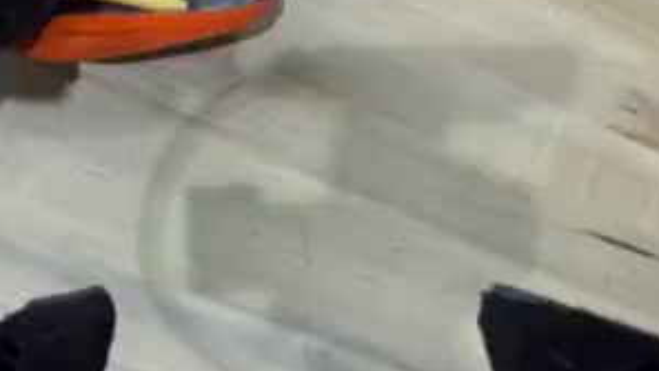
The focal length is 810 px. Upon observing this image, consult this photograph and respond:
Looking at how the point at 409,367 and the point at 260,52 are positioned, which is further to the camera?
the point at 409,367

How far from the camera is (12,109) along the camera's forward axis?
0.442 meters

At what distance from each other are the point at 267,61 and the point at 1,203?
0.553ft

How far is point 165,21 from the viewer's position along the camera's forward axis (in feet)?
1.237

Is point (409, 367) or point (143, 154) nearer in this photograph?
point (143, 154)

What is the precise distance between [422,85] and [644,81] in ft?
0.423

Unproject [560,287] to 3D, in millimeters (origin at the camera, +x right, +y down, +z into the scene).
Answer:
(138, 62, 491)

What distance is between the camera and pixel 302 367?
18.87 inches

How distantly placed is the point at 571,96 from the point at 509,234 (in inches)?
3.38

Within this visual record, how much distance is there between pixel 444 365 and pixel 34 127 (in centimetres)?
27.6

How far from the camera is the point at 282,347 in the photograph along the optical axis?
18.75 inches

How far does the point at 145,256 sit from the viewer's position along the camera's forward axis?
1.510ft

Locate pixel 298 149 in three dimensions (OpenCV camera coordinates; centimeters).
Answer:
(-1.8, -2.0, 46.3)

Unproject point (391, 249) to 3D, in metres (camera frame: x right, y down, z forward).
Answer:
(0.036, 0.038, 0.476)

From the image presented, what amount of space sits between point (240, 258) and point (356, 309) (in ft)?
0.246

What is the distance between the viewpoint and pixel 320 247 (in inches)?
18.56

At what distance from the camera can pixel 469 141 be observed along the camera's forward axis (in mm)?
474

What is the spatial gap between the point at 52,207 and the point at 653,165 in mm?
348

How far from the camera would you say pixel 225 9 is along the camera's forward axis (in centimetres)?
40.0

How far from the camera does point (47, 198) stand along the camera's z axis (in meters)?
0.450
